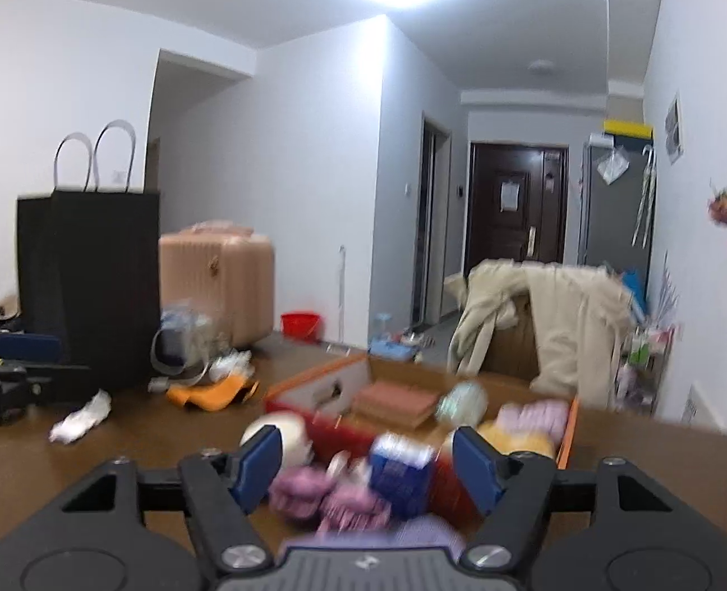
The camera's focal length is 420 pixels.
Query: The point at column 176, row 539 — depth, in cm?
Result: The point at column 176, row 539 sits about 29.5 centimetres away.
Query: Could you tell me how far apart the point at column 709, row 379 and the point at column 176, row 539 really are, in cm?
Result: It's about 147.7 centimetres.
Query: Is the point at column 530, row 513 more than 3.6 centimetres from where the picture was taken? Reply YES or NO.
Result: YES
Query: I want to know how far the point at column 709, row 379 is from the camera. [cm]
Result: It's about 99.5 centimetres away.
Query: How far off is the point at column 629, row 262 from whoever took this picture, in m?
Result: 2.552 metres.
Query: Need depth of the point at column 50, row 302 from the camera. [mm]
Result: Maybe 467 millimetres.
